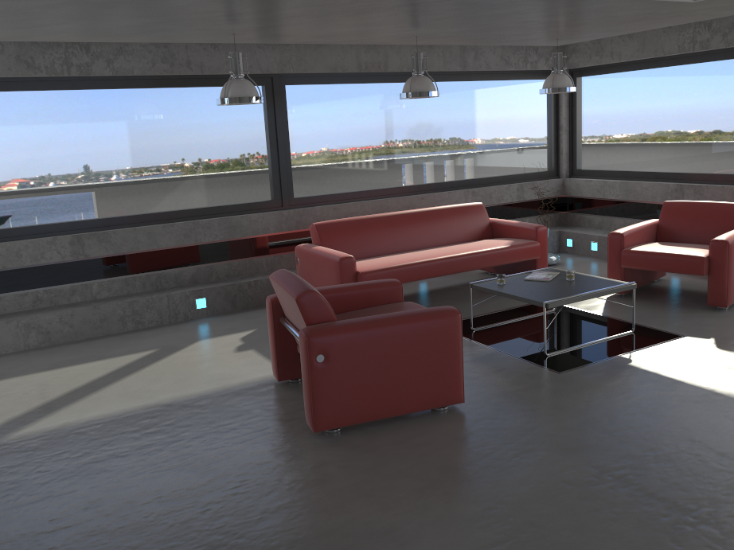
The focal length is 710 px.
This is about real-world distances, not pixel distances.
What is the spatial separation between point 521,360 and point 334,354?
1.87 m

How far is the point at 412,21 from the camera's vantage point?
5.60m

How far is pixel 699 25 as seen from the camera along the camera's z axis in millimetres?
7782

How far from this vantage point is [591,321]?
637 cm

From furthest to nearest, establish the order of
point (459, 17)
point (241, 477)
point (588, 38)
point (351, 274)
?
point (588, 38) → point (351, 274) → point (459, 17) → point (241, 477)

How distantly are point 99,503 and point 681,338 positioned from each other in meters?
4.49

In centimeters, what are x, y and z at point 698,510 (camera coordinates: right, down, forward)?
(154, 109, 328)

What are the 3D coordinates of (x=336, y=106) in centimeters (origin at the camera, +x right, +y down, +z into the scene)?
(-36, -197, 820)

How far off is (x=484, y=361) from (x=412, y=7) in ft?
8.78

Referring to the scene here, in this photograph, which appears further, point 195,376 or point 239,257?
point 239,257

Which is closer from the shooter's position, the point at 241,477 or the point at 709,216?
the point at 241,477

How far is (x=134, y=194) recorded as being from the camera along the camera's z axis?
7237 mm

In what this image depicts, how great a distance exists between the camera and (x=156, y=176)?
7317mm

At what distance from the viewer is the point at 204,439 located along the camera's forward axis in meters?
4.37

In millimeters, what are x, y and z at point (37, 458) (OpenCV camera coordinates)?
(-1963, 1096, 4247)

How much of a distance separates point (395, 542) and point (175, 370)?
3048mm

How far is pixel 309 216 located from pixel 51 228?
2.70 metres

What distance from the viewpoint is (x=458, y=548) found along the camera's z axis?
311cm

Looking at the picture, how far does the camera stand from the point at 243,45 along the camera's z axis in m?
7.40

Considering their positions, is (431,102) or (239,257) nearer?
(239,257)

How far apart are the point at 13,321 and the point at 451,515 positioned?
479cm

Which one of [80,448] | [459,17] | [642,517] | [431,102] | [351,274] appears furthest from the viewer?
[431,102]

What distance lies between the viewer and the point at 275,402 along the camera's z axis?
16.1 feet
